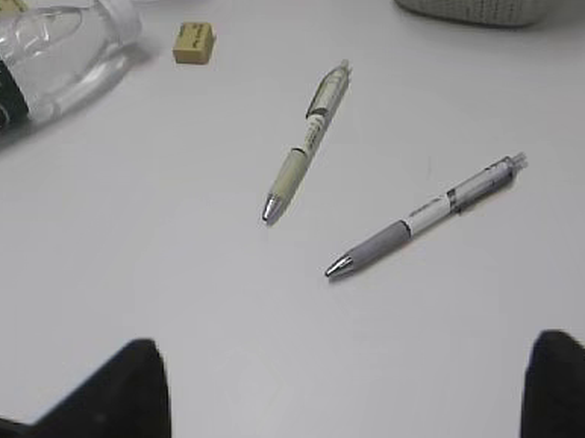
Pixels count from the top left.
quick check: the pen at pixel [485, 182] left or right of the tool tip
A) right
B) left
-> A)
The gripper tips — how far from the eraser at pixel [196, 37]?
A) 88.1 centimeters
B) 44.1 centimeters
-> B)
In gripper-forward terms, how far away is the pen at pixel [485, 182] from the tips?
A) 21.2 centimeters
B) 30.2 centimeters
-> B)
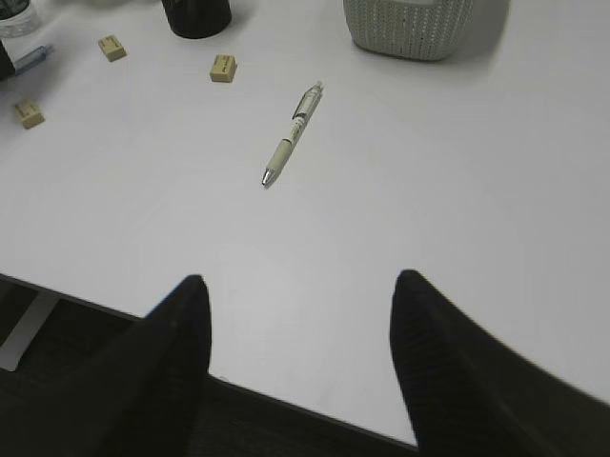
quick check: the eraser at pixel [225, 66] left or right of the tool tip
A) left
B) right
-> A)
The gripper tips — how far from the basket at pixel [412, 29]?
A) 68.2 centimeters
B) 15.8 centimeters
C) 25.7 centimeters
D) 41.9 centimeters
-> D)
In gripper-forward terms, how far away is the pen at pixel [310, 100] from the tips?
A) 26.0 centimeters
B) 54.5 centimeters
C) 37.7 centimeters
-> C)
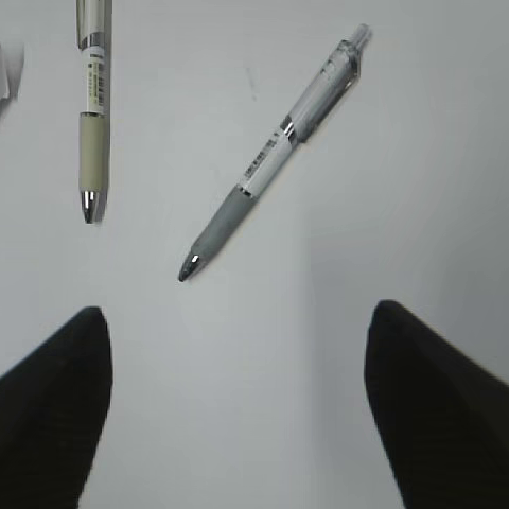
quick check: the pen at pixel [340, 71] left or right of the tool tip
A) left
B) right
-> B)
In gripper-forward terms, how far away is the pen at pixel [340, 71] from the tips?
A) 14.2 centimeters
B) 27.3 centimeters
-> A)
